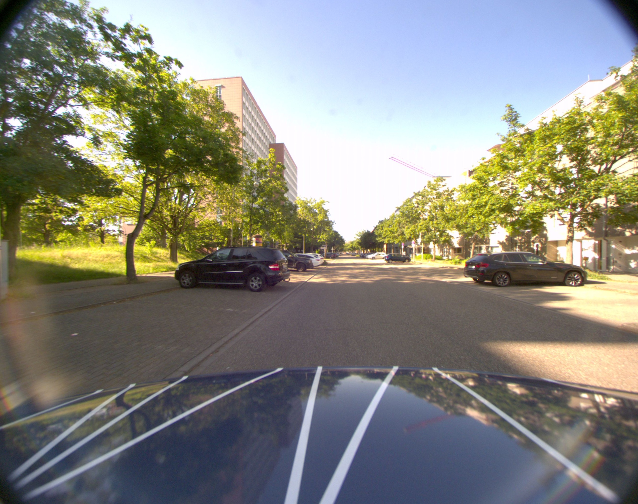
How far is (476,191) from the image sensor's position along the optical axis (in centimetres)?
1446

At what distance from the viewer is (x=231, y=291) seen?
9.12m

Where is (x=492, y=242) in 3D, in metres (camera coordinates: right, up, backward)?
(20.96, 1.43, -27.19)

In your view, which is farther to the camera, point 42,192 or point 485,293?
point 485,293

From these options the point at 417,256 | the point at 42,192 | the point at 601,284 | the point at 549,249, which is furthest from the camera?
the point at 417,256

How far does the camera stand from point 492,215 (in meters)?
15.8

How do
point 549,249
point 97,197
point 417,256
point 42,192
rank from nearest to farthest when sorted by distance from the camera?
point 42,192 → point 97,197 → point 549,249 → point 417,256

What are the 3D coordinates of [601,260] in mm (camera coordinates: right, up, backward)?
(19880, -414, -15860)

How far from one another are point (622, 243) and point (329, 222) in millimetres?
24048

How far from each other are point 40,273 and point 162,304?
30.1 feet

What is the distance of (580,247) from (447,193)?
1558 cm

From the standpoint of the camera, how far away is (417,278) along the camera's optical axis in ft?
47.6

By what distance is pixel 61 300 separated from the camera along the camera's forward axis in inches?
272

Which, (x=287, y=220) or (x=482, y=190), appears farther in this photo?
(x=287, y=220)

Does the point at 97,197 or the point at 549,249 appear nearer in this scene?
the point at 97,197

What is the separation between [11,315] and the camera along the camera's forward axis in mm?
5221

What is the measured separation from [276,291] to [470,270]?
9.12 meters

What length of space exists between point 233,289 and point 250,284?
160 centimetres

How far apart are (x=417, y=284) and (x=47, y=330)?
12896mm

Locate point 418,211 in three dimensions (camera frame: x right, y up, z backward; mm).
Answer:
(13098, 5798, -30027)

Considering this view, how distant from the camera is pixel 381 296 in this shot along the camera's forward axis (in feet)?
27.9

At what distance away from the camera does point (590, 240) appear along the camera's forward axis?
54.4 feet

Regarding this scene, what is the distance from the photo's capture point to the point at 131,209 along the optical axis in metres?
18.6
